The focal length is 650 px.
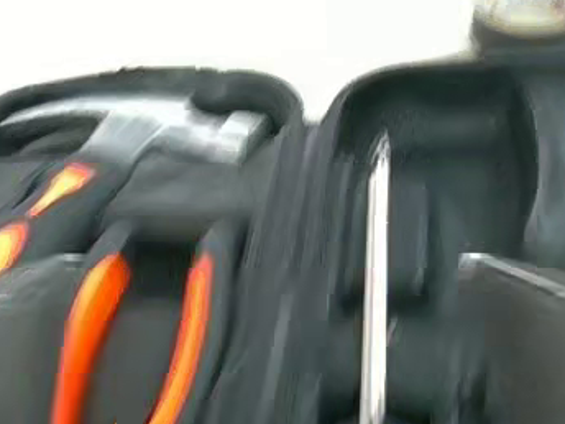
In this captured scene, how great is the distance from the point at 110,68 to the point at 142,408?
8.20 inches

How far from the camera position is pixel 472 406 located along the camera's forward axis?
0.495ft

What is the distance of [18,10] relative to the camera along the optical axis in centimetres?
38.6

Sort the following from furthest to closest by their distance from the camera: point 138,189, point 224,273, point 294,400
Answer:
1. point 138,189
2. point 224,273
3. point 294,400

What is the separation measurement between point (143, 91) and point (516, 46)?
0.15 metres

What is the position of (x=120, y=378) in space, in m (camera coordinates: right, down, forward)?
(-0.043, 0.044, 0.166)

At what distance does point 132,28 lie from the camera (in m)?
0.34

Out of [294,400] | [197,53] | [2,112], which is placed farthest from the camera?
[197,53]

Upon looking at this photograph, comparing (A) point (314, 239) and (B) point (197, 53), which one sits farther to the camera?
(B) point (197, 53)

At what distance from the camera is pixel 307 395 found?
0.15m

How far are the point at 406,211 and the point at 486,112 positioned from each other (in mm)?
56

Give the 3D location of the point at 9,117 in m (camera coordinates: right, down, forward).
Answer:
(-0.111, -0.038, 0.255)

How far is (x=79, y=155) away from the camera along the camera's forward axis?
0.758 ft

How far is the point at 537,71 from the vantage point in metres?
0.23

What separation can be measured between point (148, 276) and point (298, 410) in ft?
0.22

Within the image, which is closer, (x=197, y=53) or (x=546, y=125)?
(x=546, y=125)

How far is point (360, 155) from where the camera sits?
21.7 cm

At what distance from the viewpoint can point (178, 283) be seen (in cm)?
19.0

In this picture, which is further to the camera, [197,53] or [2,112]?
[197,53]

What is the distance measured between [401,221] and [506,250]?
1.20 inches

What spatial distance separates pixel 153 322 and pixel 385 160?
9.2 centimetres

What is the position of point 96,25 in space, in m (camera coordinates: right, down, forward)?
(-0.103, -0.103, 0.355)

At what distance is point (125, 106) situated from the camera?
24.9cm
